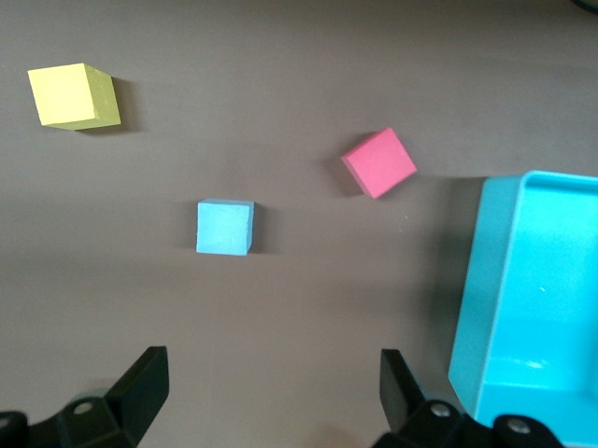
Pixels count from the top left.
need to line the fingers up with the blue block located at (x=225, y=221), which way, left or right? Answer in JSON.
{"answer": "left"}

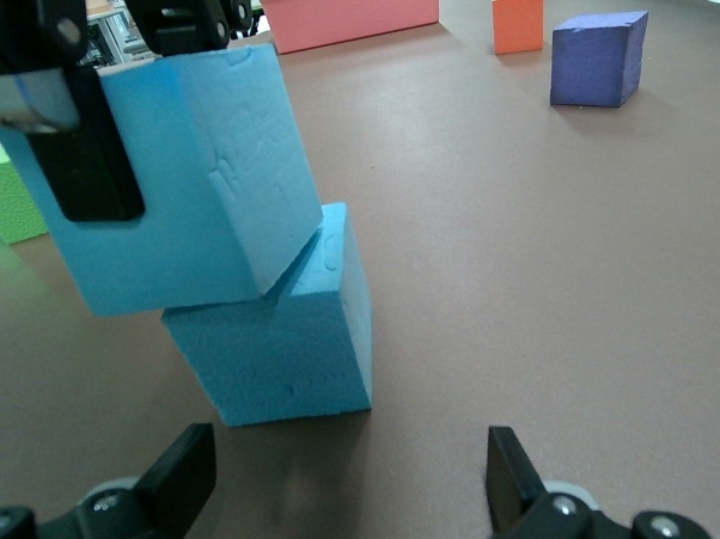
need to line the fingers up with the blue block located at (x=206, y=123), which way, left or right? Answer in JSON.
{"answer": "left"}

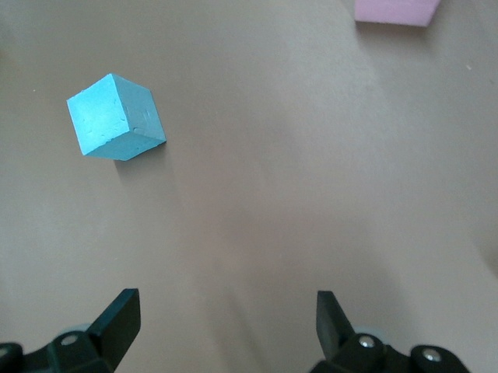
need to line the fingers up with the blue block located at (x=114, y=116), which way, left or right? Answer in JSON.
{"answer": "left"}

